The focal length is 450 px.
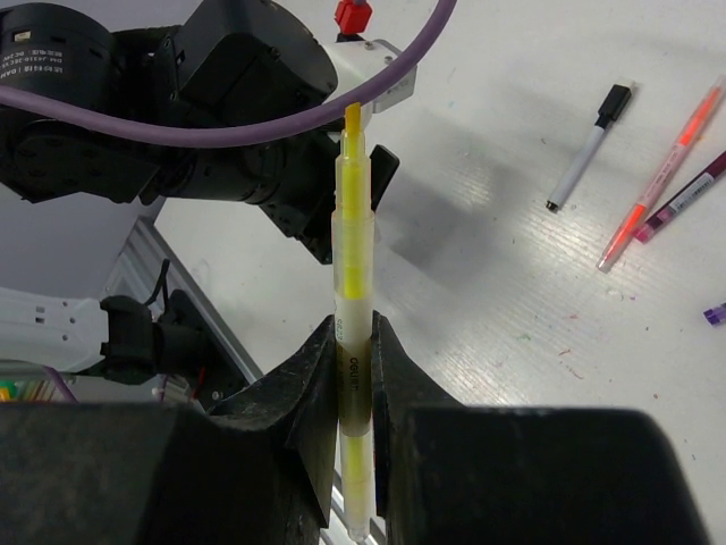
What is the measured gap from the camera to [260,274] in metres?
0.548

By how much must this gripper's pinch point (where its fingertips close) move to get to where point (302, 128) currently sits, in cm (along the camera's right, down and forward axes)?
(-2.3, -7.6, 3.2)

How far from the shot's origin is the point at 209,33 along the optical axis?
0.199 m

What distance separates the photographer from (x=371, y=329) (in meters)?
0.121

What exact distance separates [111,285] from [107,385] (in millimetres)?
168

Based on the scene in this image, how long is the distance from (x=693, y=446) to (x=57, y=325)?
0.517 m

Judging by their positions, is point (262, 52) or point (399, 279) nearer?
point (262, 52)

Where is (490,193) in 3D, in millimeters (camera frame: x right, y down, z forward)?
(104, -67, 392)

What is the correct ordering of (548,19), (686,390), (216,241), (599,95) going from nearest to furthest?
(686,390), (599,95), (548,19), (216,241)

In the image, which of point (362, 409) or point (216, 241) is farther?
point (216, 241)

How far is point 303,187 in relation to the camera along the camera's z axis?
1.033ft

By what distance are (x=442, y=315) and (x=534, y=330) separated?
0.081 metres

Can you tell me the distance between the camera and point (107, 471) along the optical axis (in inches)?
1.25

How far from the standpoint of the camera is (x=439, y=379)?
388mm

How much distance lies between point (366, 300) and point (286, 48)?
15.4 cm

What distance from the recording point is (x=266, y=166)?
0.278 meters

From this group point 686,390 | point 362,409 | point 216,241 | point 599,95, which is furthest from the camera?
point 216,241

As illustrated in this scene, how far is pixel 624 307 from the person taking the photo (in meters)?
0.316

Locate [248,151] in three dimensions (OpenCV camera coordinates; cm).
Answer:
(-7.2, -7.0, 26.2)

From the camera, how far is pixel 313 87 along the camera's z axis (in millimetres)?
217

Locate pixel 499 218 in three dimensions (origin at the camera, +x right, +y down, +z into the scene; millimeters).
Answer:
(110, -44, 383)

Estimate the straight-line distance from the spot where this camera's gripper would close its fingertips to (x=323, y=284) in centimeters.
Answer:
33.9

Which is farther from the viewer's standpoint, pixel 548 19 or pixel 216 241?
pixel 216 241

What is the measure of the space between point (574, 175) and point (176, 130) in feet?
0.961

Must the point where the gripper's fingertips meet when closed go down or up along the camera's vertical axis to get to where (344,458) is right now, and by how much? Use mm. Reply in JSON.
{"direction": "down", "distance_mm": 41}

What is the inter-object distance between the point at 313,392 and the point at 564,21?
1.375ft

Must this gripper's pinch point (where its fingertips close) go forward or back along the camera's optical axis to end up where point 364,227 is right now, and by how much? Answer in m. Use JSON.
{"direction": "back", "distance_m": 0.043}
